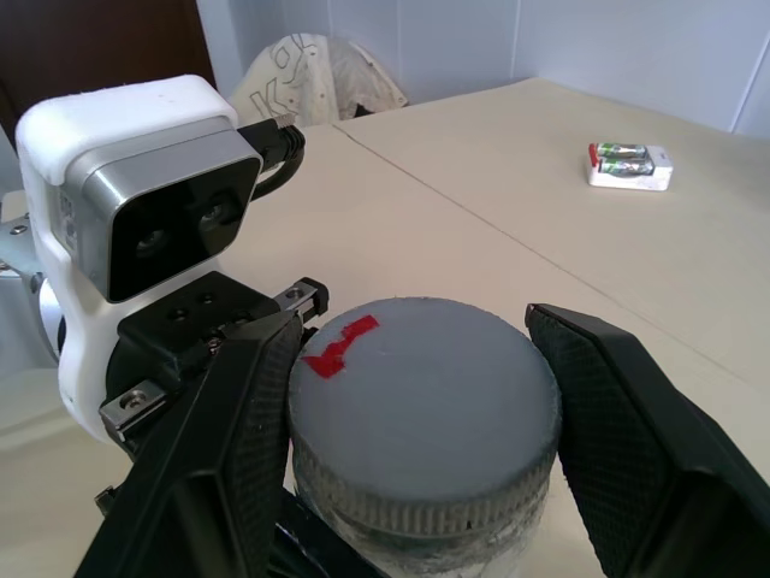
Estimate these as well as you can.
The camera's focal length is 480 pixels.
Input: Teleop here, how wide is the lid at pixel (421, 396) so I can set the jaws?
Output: 4.4 centimetres
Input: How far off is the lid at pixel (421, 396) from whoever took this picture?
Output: 8.1 centimetres
